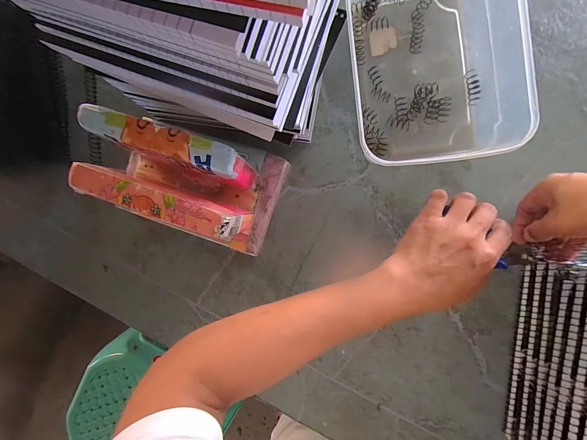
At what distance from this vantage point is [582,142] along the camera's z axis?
0.310 meters

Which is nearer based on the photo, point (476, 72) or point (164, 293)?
point (476, 72)

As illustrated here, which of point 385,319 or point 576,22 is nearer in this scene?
point 385,319

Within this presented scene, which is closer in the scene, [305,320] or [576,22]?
[305,320]

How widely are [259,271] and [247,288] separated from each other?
26mm

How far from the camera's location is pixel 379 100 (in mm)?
325

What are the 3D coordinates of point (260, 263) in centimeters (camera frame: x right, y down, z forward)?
(-4.0, 5.3, 34.7)

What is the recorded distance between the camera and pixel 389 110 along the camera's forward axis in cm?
32.5

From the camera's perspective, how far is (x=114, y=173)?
254mm

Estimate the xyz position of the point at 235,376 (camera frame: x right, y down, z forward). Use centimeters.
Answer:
(-4.2, 11.4, 20.4)

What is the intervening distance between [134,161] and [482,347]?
469mm

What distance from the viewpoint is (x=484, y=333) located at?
317 millimetres

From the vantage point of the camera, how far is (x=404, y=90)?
1.068ft

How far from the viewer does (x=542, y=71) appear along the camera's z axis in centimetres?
32.0

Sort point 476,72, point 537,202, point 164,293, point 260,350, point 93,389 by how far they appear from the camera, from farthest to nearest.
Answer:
point 93,389, point 164,293, point 476,72, point 537,202, point 260,350

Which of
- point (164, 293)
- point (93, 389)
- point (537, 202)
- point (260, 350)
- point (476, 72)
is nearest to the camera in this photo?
point (260, 350)

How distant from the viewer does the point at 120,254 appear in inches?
14.71

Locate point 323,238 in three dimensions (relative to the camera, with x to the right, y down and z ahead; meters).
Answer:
(0.036, 0.023, 0.338)

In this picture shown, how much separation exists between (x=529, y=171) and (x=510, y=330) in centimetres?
17.9

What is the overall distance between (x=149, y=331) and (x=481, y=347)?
399 mm

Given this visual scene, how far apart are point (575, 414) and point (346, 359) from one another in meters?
0.203

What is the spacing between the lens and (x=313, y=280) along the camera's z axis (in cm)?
33.9

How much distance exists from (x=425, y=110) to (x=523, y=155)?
12.2 cm
